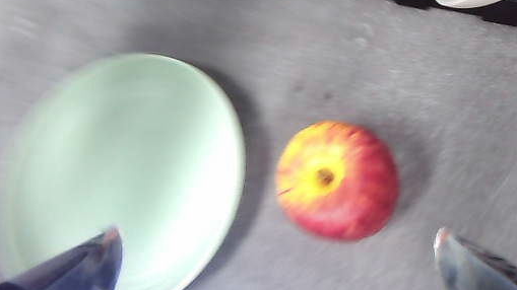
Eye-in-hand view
Prompt: Quick one: the apple wider than 100 millimetres?
Response: no

Prompt: As the image shows it, is the apple left or right of the green plate @ [117, 179]?
Response: right

Prompt: does moving the green plate @ [117, 179] to the apple mean bringing it closer to the camera or farther from the camera?
Response: closer

